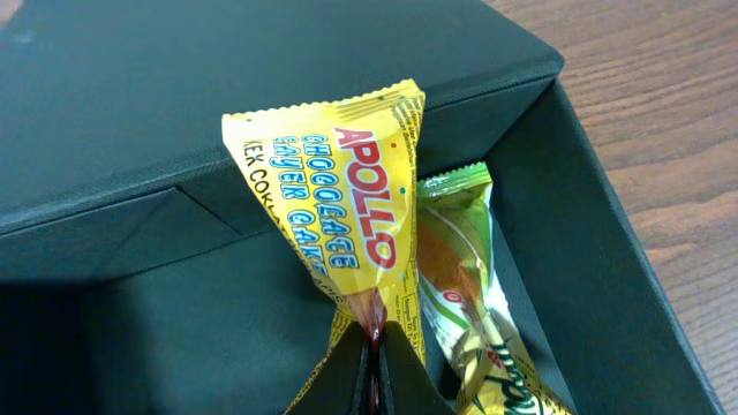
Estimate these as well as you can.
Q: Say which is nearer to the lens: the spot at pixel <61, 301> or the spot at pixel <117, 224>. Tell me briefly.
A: That would be the spot at pixel <117, 224>.
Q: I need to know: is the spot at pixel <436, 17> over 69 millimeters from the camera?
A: Yes
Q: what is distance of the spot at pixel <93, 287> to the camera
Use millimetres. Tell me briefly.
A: 165 millimeters from the camera.
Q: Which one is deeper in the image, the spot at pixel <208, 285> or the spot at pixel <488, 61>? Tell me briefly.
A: The spot at pixel <208, 285>.
